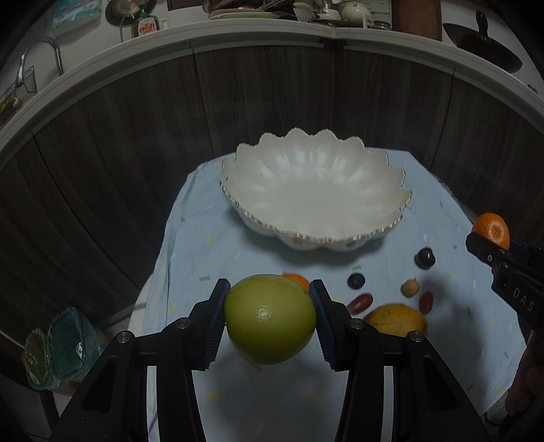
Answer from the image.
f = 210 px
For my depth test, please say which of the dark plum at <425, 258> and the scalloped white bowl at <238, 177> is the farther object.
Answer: the scalloped white bowl
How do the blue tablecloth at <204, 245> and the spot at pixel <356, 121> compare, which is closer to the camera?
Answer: the blue tablecloth at <204, 245>
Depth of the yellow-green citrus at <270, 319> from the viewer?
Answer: 8 centimeters
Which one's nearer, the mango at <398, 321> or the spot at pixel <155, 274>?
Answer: the mango at <398, 321>
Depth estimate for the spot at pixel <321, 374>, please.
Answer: 16 centimeters
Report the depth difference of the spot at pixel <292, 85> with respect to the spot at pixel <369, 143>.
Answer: -9 centimeters
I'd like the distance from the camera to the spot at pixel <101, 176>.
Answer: 35 centimeters
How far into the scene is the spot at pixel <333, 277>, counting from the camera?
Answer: 24 centimeters
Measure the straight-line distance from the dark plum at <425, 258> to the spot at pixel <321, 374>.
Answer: 20 centimeters
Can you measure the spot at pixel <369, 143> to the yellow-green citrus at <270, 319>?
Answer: 66 centimeters
